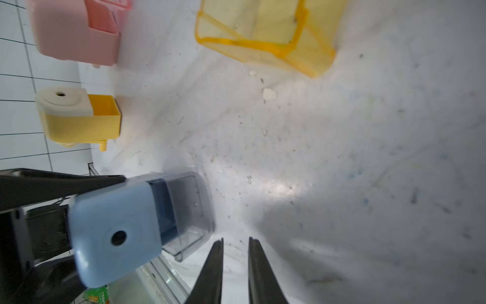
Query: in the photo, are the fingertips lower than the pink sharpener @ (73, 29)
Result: yes
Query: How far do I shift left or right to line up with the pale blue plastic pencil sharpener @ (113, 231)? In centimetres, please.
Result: 8.0 centimetres left
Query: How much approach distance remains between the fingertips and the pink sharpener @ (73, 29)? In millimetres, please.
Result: approx. 164 millimetres
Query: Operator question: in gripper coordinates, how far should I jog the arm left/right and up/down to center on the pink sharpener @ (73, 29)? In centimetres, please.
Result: 18.4 centimetres left; 11.8 centimetres up
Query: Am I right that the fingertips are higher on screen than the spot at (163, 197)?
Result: no
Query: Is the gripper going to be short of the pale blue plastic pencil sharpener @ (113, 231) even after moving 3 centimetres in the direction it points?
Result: no
